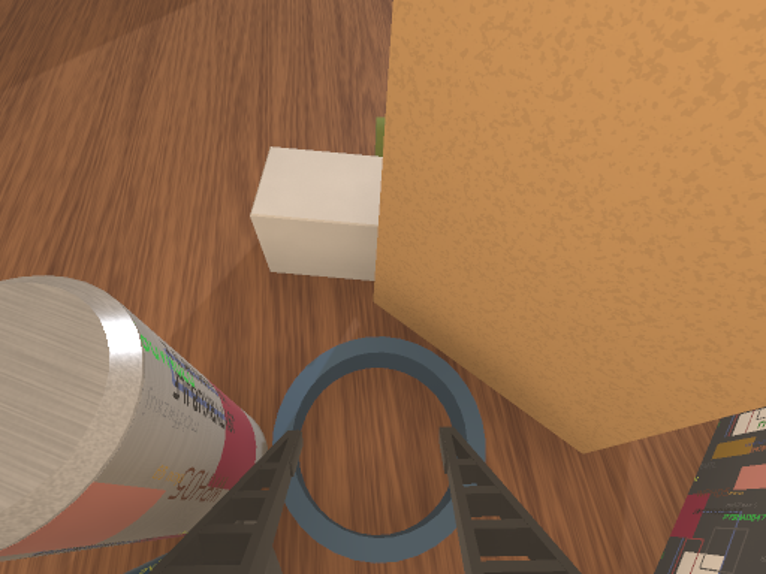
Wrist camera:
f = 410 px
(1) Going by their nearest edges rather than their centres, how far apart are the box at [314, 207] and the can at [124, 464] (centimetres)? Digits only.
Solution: 8.0
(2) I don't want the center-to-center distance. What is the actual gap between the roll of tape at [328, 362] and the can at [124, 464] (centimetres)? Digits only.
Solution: 0.5
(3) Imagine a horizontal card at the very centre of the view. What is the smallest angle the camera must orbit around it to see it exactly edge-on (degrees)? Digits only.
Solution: 61
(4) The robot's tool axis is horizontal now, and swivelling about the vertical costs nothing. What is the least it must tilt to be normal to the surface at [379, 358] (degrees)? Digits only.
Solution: 2
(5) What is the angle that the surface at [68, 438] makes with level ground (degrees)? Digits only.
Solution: 0
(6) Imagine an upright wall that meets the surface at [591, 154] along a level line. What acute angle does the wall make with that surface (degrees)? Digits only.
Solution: 0
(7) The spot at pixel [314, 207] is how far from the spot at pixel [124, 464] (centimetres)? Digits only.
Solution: 14.2
